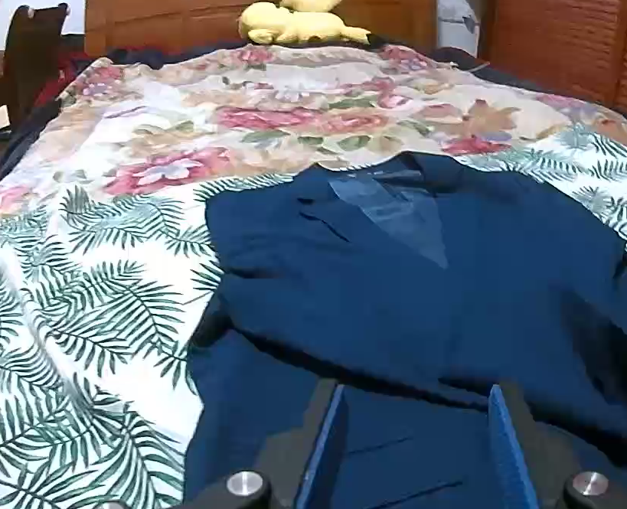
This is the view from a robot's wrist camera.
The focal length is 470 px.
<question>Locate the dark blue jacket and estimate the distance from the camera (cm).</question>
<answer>(426, 300), 39cm</answer>
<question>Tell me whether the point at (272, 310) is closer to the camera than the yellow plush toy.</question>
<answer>yep</answer>
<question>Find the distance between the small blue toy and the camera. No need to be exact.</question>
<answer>I can't see the small blue toy here.</answer>
